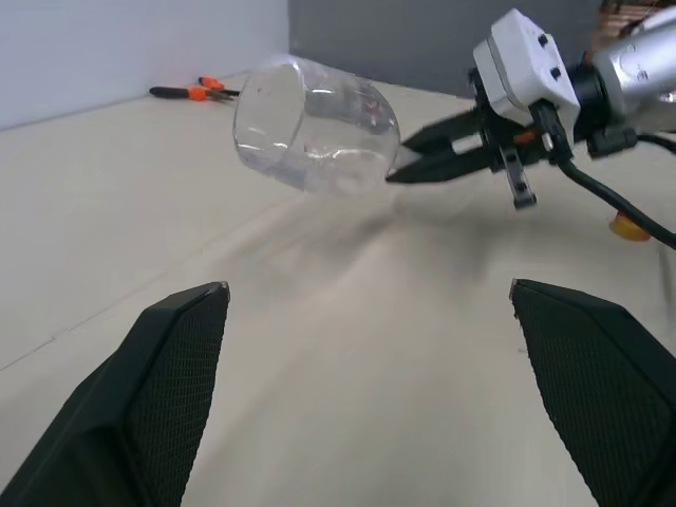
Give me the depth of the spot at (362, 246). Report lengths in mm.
I'd estimate 322 millimeters.
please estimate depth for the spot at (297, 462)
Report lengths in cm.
It's 18.4 centimeters away.
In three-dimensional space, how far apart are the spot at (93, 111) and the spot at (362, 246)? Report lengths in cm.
Straight line: 46.2 centimeters.
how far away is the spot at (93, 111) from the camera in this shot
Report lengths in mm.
557 millimeters or so.
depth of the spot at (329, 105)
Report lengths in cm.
I'd say 22.8 centimeters.
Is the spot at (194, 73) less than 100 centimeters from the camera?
Yes
